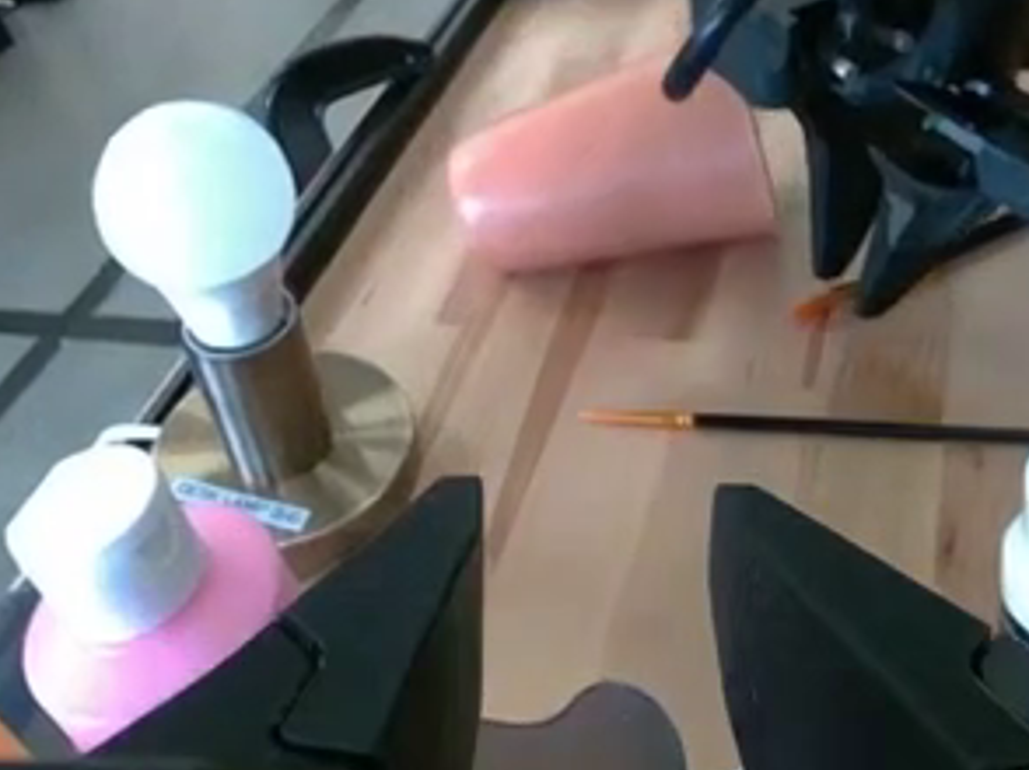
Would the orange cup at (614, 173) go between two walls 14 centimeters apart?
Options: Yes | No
Yes
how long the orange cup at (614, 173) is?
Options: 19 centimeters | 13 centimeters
13 centimeters
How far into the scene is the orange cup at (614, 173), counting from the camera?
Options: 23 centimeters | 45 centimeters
45 centimeters
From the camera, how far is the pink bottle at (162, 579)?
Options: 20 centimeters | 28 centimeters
20 centimeters
